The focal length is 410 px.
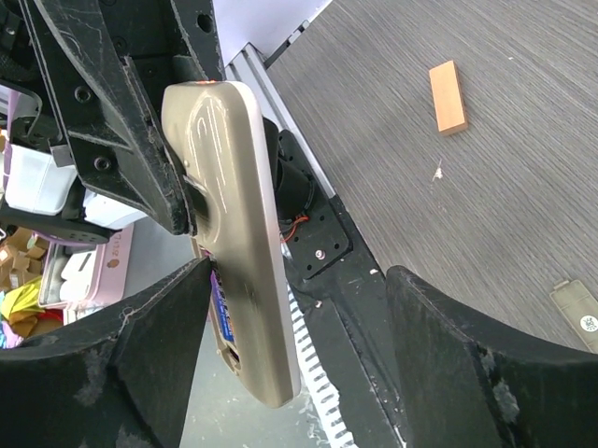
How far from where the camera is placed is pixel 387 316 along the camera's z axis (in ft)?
1.26

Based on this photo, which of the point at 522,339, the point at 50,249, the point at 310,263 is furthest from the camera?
the point at 50,249

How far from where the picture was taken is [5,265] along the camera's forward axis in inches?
109.58

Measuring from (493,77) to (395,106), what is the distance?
102 mm

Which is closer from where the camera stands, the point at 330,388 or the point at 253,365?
the point at 253,365

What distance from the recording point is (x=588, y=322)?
0.943 feet

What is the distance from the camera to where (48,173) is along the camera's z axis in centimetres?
38.2

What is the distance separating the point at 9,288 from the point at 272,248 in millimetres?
3257

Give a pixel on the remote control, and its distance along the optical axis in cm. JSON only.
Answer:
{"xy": [234, 206], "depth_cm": 13.0}

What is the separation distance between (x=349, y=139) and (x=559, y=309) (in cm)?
27.4

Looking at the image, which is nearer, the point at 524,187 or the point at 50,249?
the point at 524,187

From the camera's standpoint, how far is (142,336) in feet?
0.29

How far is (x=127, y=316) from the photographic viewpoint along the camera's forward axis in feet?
0.29

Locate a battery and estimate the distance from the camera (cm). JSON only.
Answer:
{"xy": [219, 302], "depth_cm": 16.4}

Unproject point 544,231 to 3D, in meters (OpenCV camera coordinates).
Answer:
(0.199, 0.006, 0.323)

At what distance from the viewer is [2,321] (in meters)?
2.24

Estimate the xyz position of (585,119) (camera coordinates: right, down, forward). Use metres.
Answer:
(0.236, -0.087, 0.327)

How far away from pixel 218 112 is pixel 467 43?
0.39 metres

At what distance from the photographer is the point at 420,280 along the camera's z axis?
0.402ft
